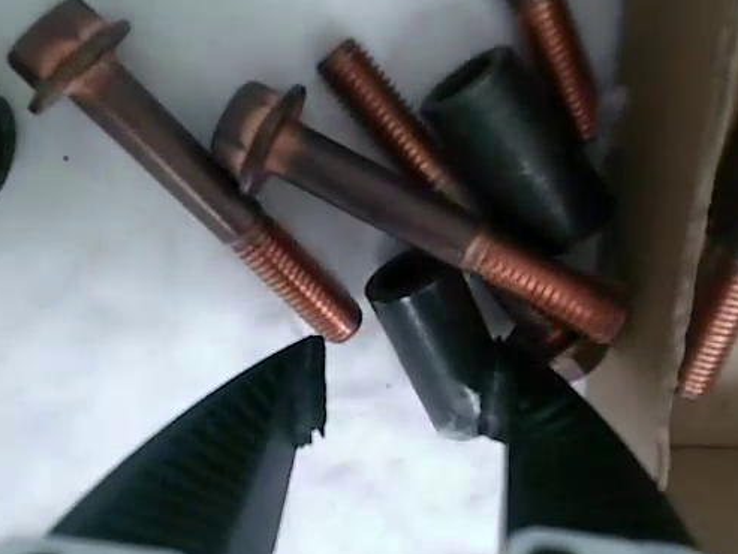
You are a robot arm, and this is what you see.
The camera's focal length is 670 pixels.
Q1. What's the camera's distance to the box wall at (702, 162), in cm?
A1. roughly 11.1 cm

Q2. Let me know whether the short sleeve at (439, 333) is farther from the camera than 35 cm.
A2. no

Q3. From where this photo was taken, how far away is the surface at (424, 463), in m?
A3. roughly 0.176 m

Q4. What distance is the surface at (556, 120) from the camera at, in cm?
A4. roughly 13.0 cm

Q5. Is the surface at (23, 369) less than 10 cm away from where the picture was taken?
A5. no

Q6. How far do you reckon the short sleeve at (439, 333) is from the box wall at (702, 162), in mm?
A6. roughly 59 mm

